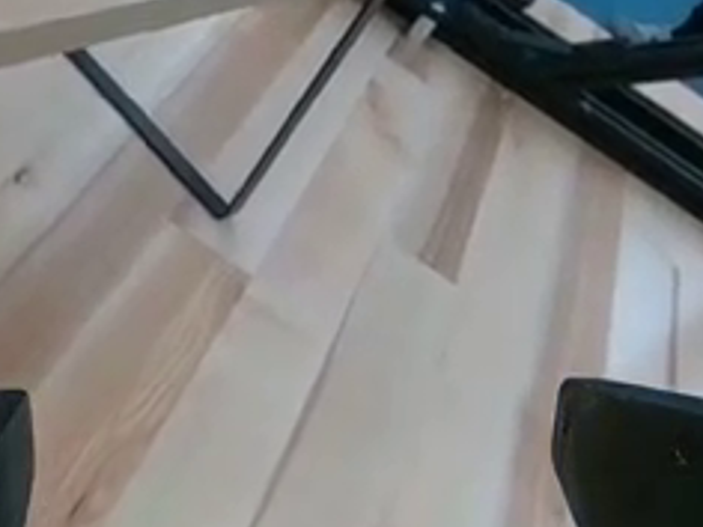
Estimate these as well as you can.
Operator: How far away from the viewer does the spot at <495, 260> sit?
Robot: Depth: 521 mm.
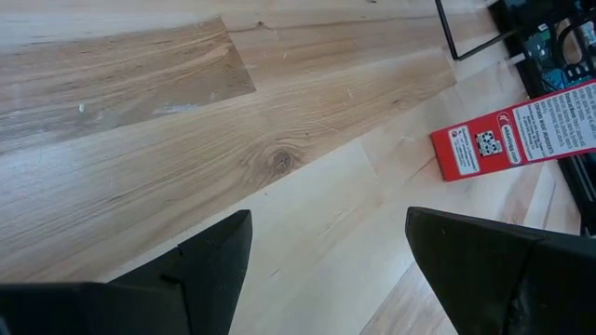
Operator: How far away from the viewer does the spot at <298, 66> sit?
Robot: Depth: 172 mm.
